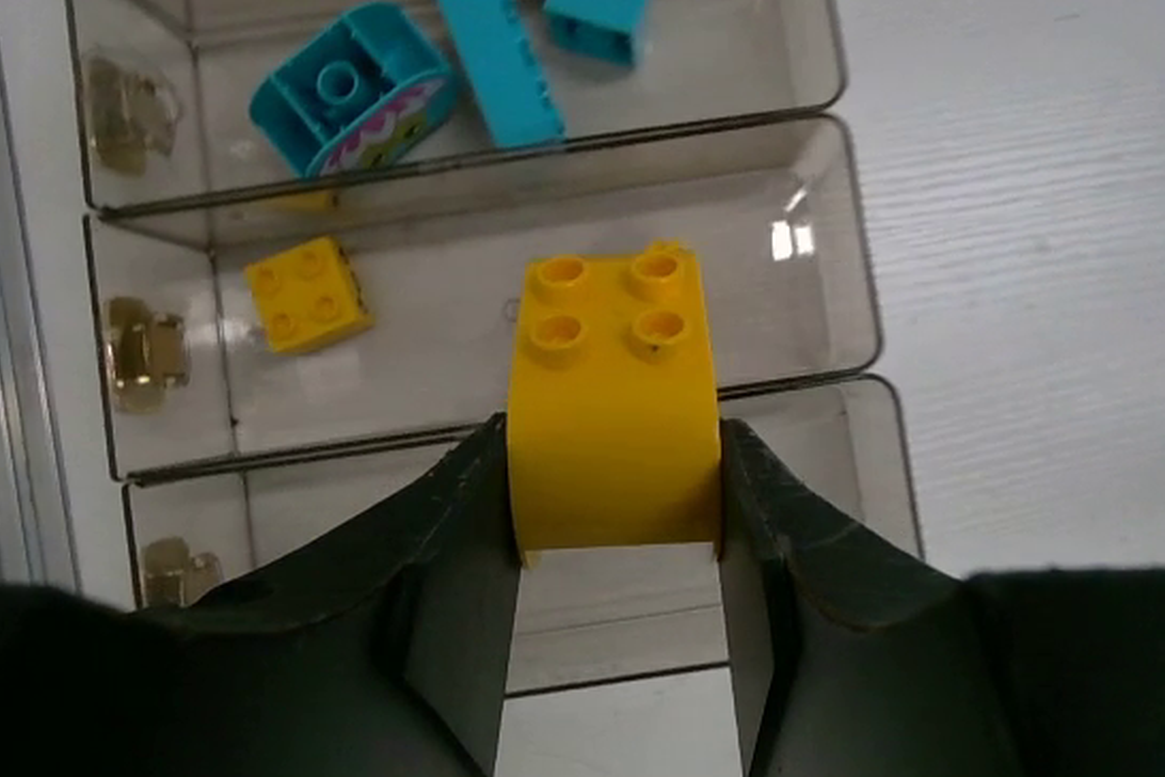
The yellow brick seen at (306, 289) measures 0.033 m across.
